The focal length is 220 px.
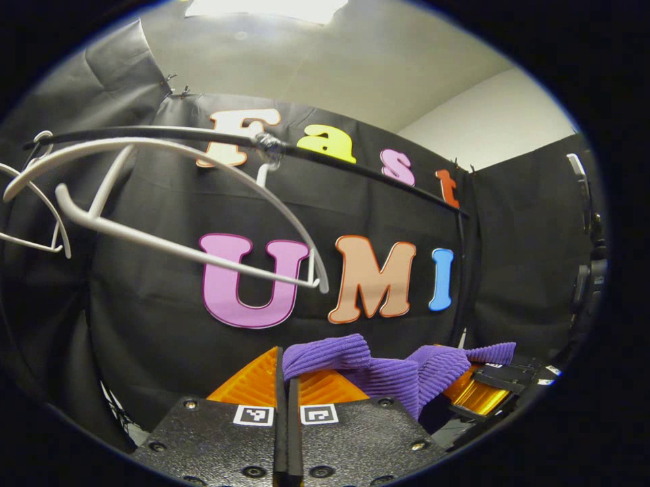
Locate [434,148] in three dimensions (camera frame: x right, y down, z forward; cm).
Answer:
(94.6, -87.4, 147.5)

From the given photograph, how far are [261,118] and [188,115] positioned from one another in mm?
300

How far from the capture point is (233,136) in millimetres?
205

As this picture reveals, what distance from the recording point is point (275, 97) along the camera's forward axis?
142.3 centimetres

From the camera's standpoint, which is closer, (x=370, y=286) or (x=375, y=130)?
(x=370, y=286)

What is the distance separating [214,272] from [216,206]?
0.685 feet

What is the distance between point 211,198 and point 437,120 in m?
1.965

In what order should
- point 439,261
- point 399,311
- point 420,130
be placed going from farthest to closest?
point 420,130 > point 439,261 > point 399,311

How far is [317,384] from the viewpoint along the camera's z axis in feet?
0.295

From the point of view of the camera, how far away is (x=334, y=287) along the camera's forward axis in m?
0.616

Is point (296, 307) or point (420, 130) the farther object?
point (420, 130)

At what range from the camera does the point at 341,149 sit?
29.28 inches

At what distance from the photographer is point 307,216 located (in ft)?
2.043

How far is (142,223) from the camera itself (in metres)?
0.434

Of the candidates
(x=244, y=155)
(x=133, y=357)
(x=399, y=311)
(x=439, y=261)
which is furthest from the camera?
(x=439, y=261)

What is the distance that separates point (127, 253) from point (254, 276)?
37.2cm

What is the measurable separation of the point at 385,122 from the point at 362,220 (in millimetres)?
1734

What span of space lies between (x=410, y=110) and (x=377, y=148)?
1358mm

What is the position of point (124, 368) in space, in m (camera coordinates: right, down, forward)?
(-0.540, 0.416, 0.302)

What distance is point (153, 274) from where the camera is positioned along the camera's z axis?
42.7 centimetres

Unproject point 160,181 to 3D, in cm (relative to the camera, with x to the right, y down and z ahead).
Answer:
(-47.3, -21.6, 47.9)

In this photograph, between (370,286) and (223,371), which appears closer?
(223,371)

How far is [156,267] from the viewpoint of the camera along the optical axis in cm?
43.5
